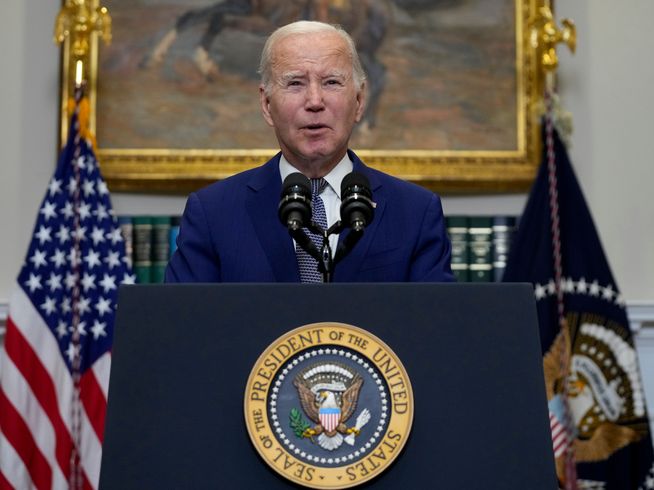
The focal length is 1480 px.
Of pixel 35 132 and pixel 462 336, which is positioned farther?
pixel 35 132

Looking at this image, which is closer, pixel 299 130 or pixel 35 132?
pixel 299 130

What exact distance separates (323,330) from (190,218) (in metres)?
1.36

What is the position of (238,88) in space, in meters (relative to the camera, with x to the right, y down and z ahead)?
(-0.51, -0.89, 8.42)

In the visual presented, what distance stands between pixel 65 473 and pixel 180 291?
15.9ft

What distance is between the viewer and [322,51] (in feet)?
12.2

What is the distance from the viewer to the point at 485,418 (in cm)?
245

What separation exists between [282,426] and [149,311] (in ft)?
1.12

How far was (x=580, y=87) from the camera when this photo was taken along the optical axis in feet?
28.0

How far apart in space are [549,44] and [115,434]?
5895mm

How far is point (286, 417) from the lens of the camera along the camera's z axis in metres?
2.38

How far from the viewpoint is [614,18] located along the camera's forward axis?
28.2 ft

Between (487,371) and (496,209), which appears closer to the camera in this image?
(487,371)

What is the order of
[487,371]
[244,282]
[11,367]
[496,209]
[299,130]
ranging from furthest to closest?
[496,209]
[11,367]
[299,130]
[244,282]
[487,371]

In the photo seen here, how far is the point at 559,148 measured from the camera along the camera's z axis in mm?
7879

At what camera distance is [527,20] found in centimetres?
849

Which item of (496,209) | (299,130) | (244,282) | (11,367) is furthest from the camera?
(496,209)

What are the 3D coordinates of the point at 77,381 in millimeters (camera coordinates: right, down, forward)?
(-1235, 676, 7336)

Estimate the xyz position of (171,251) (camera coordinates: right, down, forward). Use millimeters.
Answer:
(-816, 36, 7764)

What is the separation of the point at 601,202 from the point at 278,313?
6.17 metres

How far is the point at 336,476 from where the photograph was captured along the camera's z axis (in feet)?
7.63

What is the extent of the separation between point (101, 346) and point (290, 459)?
206 inches

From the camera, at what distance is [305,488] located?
91.4 inches
